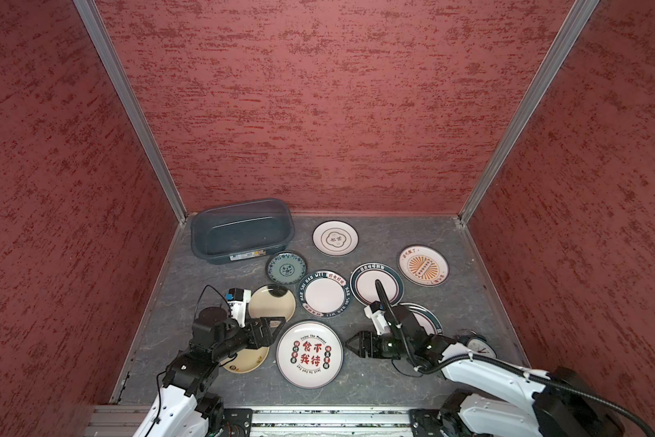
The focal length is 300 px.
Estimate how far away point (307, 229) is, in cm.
120.8
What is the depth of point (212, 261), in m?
1.077
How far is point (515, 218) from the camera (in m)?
0.991
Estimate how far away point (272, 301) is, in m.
0.985
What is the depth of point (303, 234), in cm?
118.1
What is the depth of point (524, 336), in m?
0.940
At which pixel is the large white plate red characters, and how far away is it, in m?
(309, 354), 0.869 m
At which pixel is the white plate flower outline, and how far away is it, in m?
(335, 238), 1.162 m
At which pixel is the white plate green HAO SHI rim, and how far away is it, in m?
(322, 294), 1.004 m
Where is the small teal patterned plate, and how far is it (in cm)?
(285, 267), 107.5 cm
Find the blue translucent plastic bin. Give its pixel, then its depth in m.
(219, 234), 1.184 m
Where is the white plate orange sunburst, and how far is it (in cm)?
(424, 265), 108.4 cm
